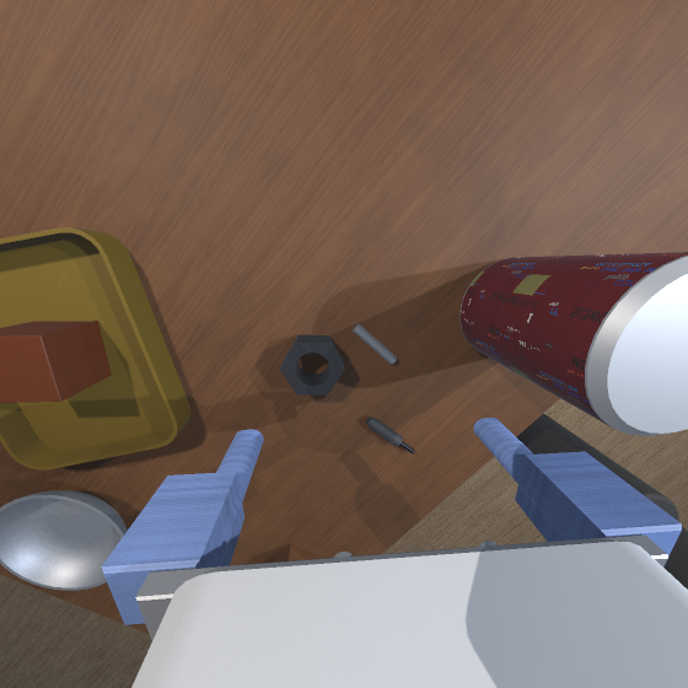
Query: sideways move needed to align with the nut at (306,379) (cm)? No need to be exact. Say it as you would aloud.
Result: Left by four centimetres
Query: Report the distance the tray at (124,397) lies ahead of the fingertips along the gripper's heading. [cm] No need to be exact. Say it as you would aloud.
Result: Eight centimetres
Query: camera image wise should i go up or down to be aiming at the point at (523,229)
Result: Up
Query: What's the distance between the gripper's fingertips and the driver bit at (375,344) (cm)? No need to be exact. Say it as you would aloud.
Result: Eight centimetres
